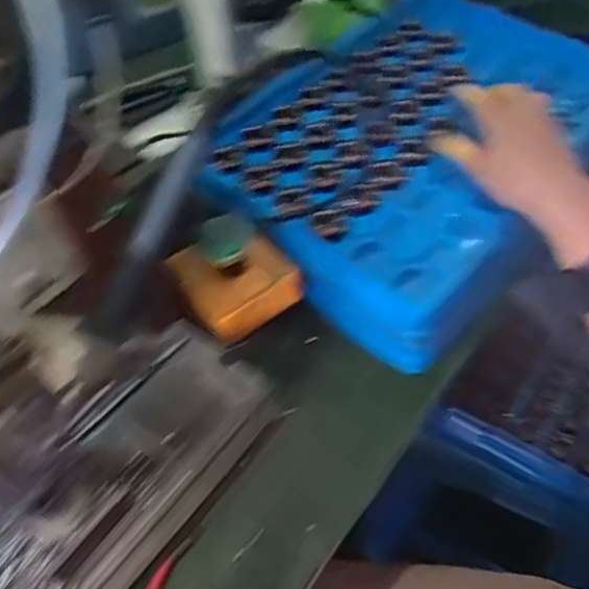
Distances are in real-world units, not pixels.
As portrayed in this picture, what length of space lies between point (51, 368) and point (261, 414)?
0.582 ft

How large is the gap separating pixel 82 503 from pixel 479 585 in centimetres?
38.8

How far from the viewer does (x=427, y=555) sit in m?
0.653

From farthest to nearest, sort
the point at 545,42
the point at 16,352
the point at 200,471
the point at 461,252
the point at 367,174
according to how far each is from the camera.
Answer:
the point at 545,42, the point at 367,174, the point at 461,252, the point at 200,471, the point at 16,352

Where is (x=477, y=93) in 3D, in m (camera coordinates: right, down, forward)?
(0.157, -0.172, 0.512)

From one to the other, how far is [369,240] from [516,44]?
318 millimetres

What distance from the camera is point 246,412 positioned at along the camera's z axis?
0.408 m

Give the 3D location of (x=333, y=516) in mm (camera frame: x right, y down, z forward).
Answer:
(43, 246, 658)

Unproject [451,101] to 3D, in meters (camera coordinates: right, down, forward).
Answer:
(0.138, -0.170, 0.527)

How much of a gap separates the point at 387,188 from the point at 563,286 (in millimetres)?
158

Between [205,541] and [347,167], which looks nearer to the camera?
[205,541]

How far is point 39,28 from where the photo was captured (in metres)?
0.202

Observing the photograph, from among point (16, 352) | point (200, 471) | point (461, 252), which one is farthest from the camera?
point (461, 252)

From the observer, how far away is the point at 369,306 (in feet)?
1.464

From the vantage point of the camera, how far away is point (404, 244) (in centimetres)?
46.6

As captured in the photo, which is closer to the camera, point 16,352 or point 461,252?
point 16,352

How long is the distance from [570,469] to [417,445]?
16.2 cm

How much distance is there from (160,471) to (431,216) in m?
0.278

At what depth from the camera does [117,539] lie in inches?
14.50

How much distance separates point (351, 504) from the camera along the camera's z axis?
0.657 meters

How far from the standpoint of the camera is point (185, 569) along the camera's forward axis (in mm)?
392

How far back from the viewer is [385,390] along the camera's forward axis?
61.1 cm
